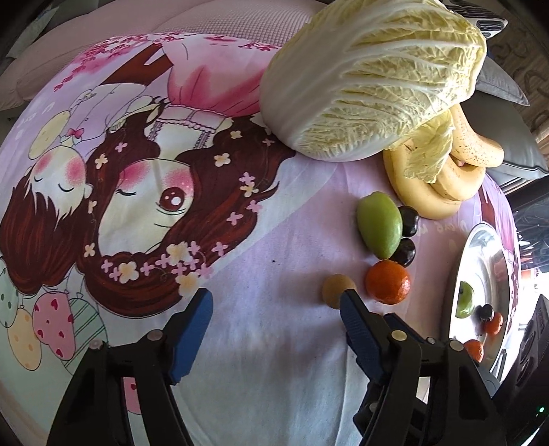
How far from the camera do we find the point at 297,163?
7.25 inches

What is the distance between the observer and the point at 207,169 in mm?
161

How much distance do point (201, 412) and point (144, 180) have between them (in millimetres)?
183

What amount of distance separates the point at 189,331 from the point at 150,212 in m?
0.102

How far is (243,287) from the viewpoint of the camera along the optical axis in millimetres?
144

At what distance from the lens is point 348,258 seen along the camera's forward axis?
0.545 feet

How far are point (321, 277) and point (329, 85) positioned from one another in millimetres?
131

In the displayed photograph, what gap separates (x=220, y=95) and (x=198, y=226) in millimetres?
143

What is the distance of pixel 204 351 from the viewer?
12.4cm

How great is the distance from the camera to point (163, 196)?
148 millimetres

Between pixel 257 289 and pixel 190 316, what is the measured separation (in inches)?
2.62

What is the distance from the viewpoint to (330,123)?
4.93 inches

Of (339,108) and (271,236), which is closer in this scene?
(339,108)

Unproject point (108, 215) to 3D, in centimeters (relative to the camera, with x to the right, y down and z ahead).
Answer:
(-13.1, -0.9, 13.5)

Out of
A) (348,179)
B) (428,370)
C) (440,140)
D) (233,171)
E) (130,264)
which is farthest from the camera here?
(348,179)

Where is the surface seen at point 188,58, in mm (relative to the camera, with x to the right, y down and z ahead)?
(-109, -213, 202)

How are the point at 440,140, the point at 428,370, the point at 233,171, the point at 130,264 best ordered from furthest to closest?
1. the point at 233,171
2. the point at 130,264
3. the point at 440,140
4. the point at 428,370

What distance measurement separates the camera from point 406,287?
5.56 inches

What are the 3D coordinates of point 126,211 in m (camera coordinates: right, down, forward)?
(-0.114, -0.011, 0.139)

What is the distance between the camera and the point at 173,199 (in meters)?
0.149

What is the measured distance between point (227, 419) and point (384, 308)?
0.159m

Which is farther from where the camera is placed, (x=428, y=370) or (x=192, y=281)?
(x=192, y=281)

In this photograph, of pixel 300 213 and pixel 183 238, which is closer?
pixel 183 238
